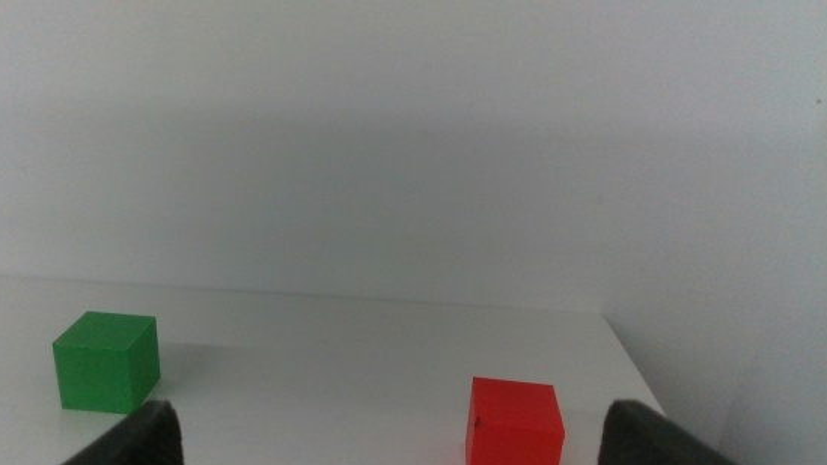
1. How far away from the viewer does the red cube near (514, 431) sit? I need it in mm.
384 mm.
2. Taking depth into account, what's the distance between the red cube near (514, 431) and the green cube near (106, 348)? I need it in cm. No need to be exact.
26 cm.
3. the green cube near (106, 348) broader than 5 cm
Yes.
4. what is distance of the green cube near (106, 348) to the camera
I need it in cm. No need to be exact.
45 cm.
